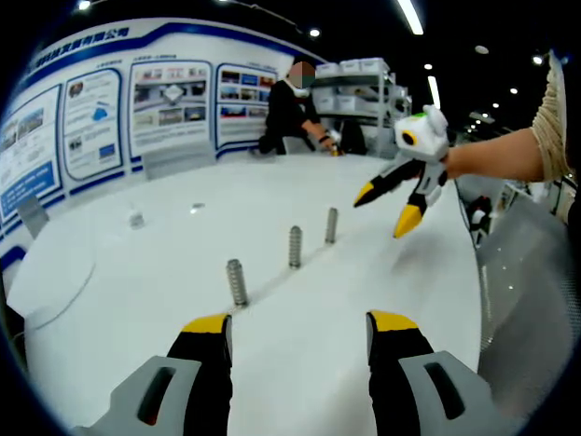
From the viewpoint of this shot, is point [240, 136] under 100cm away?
No.

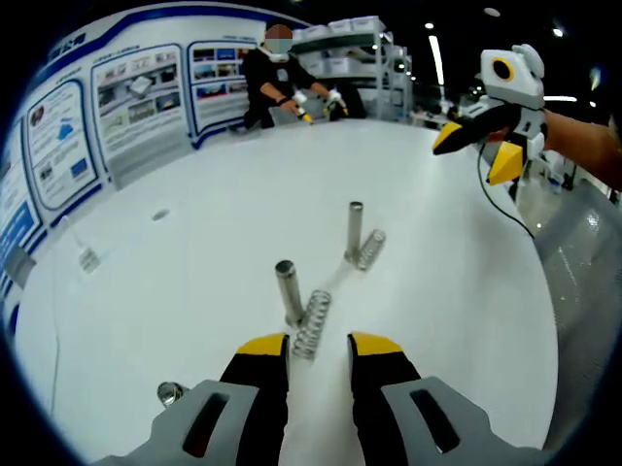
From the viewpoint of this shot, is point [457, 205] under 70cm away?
Yes.

